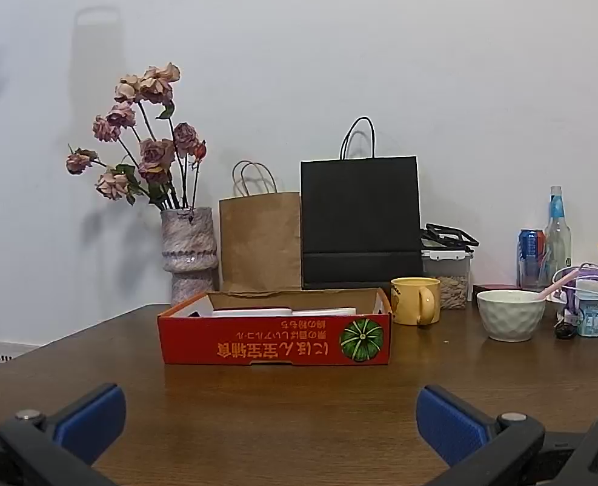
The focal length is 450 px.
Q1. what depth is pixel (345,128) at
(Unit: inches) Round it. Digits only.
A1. 42

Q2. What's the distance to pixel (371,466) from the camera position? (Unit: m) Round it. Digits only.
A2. 0.34

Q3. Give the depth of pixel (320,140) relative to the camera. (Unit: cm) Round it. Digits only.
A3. 107

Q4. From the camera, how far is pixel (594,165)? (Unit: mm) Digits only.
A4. 931

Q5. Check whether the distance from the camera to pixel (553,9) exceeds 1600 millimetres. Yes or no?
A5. no

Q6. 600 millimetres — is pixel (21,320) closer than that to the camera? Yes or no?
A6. no

